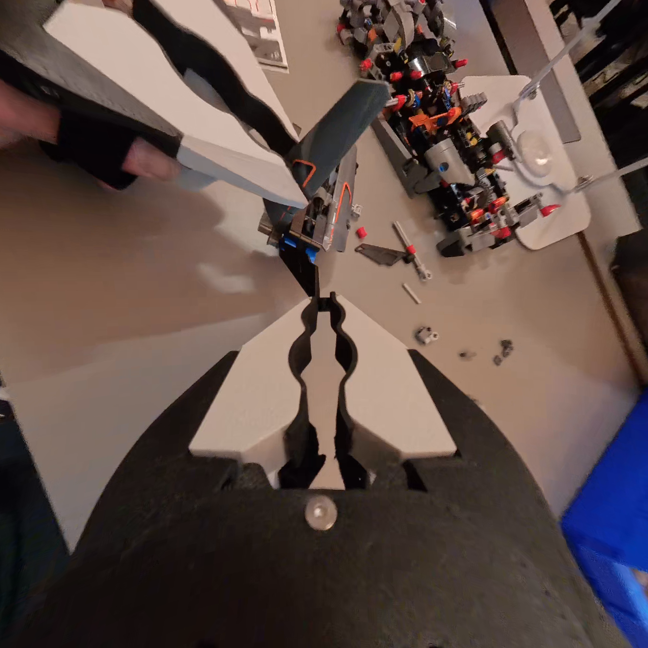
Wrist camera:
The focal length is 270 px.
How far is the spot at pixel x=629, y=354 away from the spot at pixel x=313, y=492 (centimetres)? roughly 52.5 cm
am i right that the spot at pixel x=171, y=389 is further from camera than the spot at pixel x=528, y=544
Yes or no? yes
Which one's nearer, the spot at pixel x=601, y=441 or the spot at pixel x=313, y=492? the spot at pixel x=313, y=492
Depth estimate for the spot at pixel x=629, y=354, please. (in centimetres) roughly 37.0 cm
